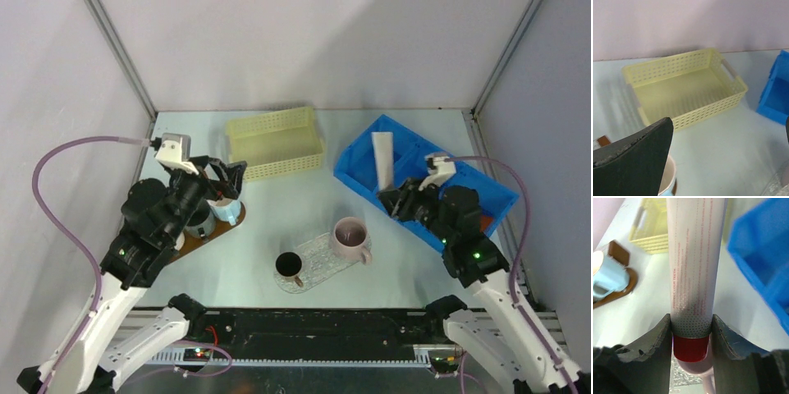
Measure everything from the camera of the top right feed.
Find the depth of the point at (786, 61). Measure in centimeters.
Somewhere near 65 centimeters.
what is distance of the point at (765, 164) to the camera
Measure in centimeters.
Estimated at 50 centimeters.
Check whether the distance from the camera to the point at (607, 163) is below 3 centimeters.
no
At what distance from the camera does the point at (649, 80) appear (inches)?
About 25 inches from the camera.
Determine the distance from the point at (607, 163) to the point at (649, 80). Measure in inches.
Roughly 23 inches.
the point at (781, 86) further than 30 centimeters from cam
yes
